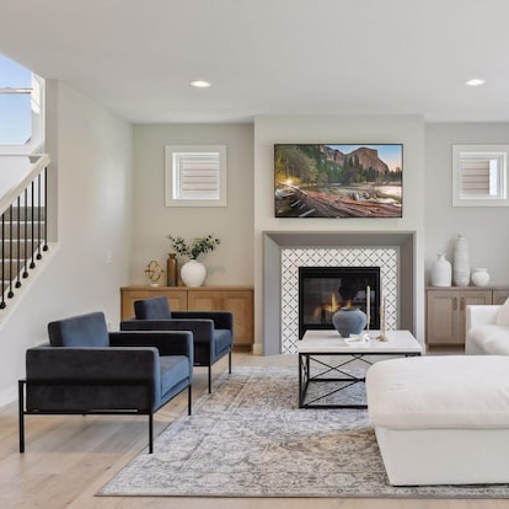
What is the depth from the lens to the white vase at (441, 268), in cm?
652.7
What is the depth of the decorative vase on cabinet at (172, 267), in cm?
672.3
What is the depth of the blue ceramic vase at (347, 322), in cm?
435.5
